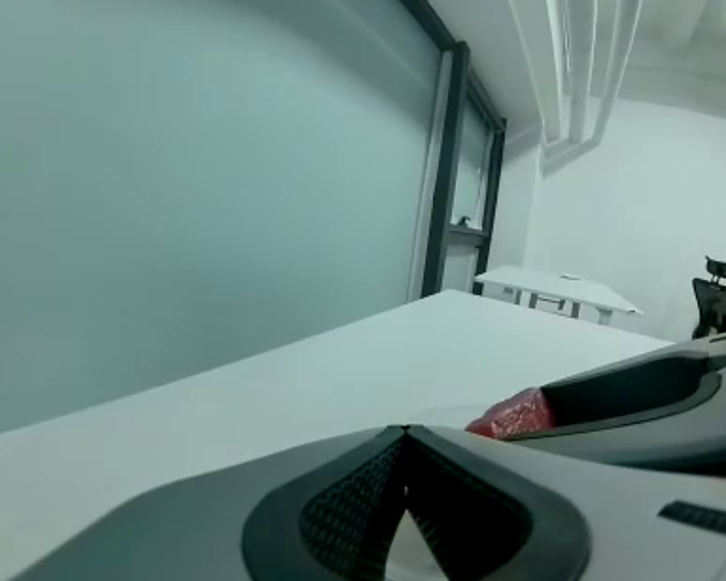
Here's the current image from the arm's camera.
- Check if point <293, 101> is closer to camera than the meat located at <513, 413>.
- No.
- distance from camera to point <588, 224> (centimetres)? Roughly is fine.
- 226cm.
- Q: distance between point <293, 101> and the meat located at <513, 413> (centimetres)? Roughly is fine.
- 74cm.
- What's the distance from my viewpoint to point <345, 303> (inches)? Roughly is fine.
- 37in.
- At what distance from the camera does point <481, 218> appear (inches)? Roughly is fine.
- 75in.
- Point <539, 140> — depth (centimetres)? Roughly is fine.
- 161cm.
